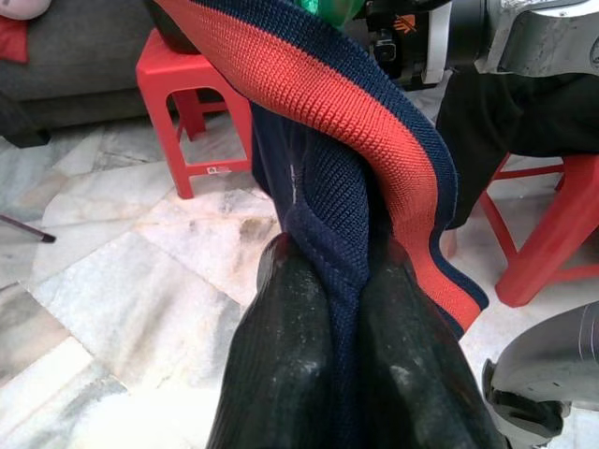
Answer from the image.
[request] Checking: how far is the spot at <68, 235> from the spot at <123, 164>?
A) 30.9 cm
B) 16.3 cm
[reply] A) 30.9 cm
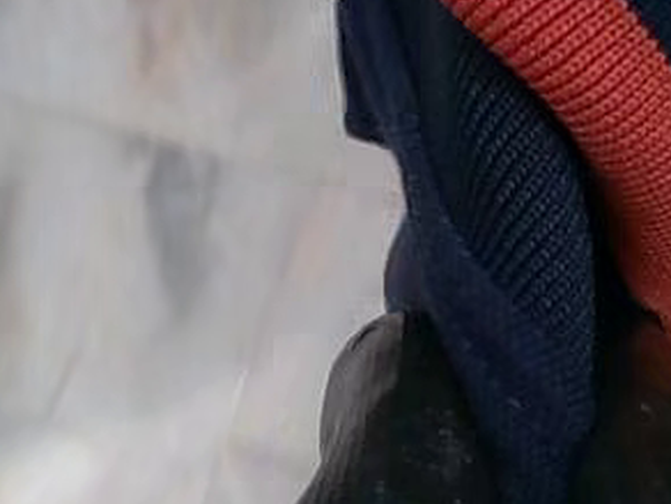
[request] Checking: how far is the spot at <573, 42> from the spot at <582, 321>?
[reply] 2.1 cm
